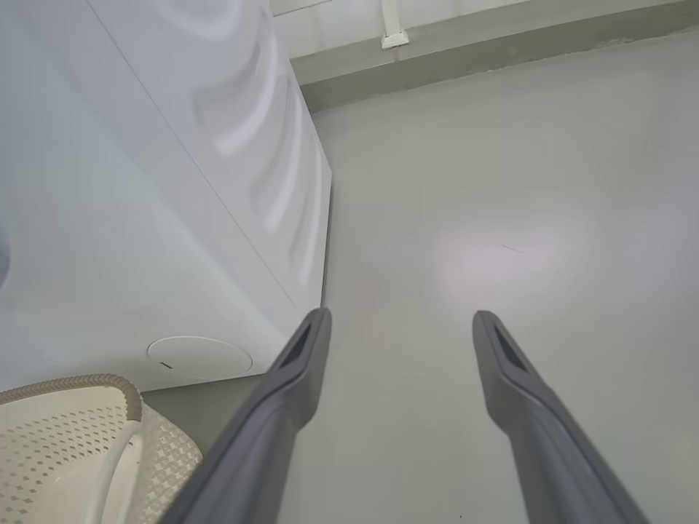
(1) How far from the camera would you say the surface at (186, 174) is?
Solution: That's 25.5cm.
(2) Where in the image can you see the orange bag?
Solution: I'd need a view that shows the orange bag, and this one doesn't.
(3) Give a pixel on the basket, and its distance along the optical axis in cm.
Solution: (34, 452), 42.0cm
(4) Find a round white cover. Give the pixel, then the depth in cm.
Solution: (199, 357), 38.7cm
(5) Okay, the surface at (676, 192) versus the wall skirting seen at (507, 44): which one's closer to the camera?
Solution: Closer: the surface at (676, 192)
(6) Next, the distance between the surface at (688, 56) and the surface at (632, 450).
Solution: Roughly 76.8cm.
